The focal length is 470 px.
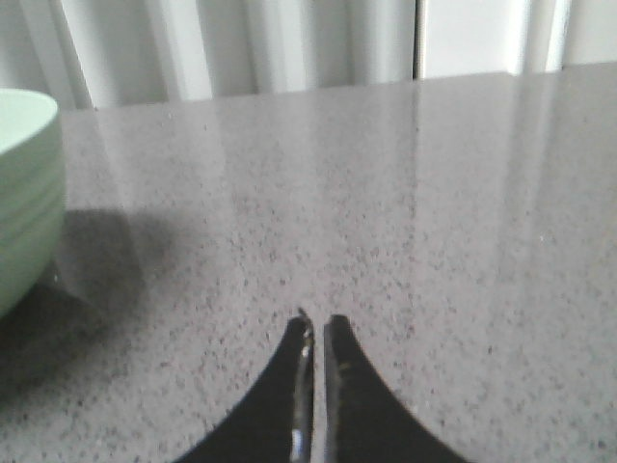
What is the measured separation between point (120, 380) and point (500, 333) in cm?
16.5

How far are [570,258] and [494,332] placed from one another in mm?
78

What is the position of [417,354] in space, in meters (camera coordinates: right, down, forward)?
(0.045, 0.057, 0.202)

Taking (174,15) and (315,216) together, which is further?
(174,15)

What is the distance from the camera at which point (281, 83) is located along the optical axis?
64.9cm

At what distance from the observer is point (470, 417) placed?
0.173m

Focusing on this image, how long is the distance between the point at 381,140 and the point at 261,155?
0.112 m

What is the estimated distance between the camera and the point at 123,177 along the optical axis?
1.343 ft

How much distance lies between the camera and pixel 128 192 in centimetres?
37.9

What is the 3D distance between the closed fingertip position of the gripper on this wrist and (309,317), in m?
0.111

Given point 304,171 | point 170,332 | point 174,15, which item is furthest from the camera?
point 174,15

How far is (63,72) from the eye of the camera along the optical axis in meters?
0.630

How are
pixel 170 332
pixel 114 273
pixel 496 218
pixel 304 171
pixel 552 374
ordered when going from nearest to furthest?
pixel 552 374 → pixel 170 332 → pixel 114 273 → pixel 496 218 → pixel 304 171

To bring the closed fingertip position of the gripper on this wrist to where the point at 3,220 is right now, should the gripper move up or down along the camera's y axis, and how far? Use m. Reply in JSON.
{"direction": "up", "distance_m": 0.032}

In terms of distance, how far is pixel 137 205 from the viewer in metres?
0.354

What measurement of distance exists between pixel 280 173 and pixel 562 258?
21.8 cm

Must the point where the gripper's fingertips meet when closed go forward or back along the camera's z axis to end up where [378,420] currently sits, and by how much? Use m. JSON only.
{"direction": "back", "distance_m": 0.046}

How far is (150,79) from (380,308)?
536 mm

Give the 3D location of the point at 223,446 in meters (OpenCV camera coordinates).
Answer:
(-0.012, 0.031, 0.066)

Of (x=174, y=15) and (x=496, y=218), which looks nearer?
(x=496, y=218)

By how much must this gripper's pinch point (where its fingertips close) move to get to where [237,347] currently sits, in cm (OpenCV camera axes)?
(-3.4, 2.5, 9.6)

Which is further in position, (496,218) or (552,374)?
(496,218)

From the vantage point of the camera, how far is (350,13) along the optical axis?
0.612m

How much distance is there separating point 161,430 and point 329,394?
0.124 m

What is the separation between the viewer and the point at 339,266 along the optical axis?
0.864 feet

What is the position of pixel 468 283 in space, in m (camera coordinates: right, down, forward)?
(0.079, 0.031, 0.242)

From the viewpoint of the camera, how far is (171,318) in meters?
0.235
